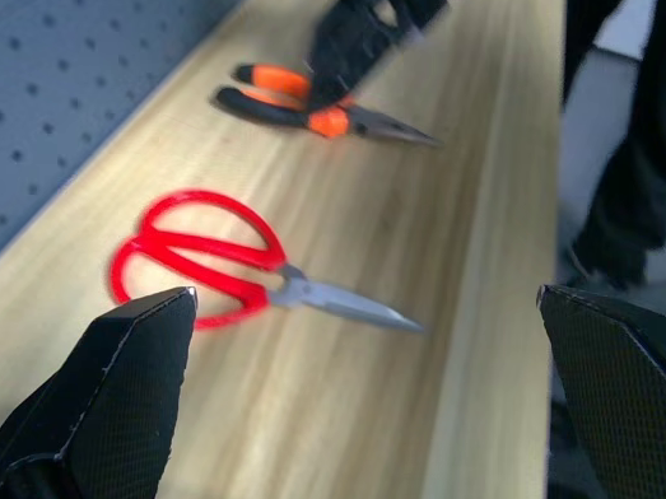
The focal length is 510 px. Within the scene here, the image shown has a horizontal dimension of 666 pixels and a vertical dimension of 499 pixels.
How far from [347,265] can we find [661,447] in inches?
8.38

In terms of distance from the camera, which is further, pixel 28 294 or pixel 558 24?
pixel 558 24

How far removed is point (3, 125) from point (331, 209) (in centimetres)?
18.0

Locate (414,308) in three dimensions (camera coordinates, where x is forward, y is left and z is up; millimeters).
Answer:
(263, -42, -31)

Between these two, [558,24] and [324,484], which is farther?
[558,24]

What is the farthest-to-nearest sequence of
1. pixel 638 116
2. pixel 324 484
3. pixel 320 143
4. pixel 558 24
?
pixel 638 116, pixel 558 24, pixel 320 143, pixel 324 484

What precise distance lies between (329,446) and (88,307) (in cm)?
13.4

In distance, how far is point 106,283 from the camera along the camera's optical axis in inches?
9.92

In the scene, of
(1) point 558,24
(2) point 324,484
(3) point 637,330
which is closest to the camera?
(3) point 637,330

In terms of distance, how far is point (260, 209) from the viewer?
0.295 m

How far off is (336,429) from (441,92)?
0.897ft

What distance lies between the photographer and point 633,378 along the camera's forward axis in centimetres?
7.3

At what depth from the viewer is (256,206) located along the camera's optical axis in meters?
0.296

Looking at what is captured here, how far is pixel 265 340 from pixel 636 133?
98.8cm

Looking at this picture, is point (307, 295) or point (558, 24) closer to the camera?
point (307, 295)

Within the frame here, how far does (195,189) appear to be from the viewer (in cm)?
29.9

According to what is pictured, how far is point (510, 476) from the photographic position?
21.5cm

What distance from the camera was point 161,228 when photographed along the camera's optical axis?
0.916ft

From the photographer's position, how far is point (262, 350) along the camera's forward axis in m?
0.240

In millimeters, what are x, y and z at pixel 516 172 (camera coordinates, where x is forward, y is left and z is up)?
(339, -122, 51)

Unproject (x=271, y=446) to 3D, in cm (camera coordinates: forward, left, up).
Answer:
(21.3, 2.6, -8.5)

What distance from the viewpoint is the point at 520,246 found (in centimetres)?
29.8

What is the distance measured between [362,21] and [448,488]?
9.76 inches
